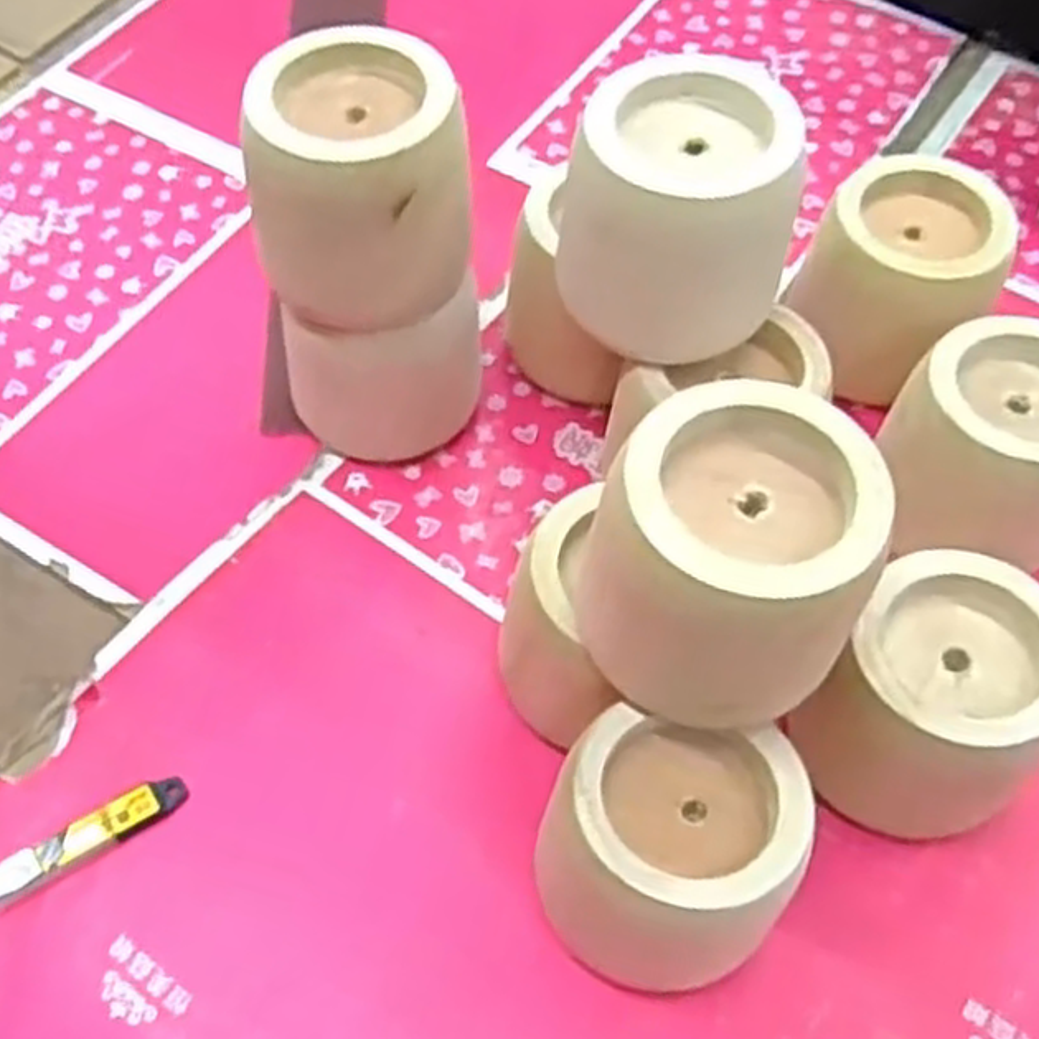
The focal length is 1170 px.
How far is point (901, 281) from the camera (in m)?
0.777
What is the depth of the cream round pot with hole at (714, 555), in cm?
57.8
